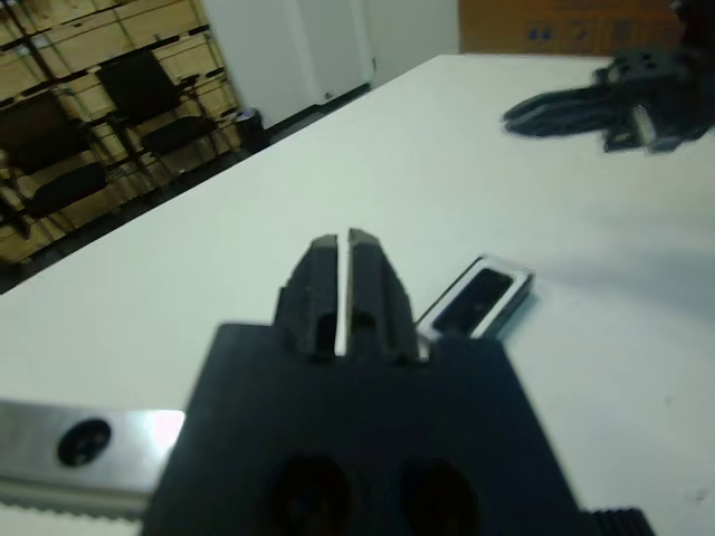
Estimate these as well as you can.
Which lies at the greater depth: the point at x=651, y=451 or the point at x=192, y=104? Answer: point at x=192, y=104
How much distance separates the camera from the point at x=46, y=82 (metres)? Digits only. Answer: 1.83
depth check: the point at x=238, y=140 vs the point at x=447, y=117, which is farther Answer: point at x=238, y=140
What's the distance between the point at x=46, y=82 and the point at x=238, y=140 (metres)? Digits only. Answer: 1.13
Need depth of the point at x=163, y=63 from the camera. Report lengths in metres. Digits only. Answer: 2.09
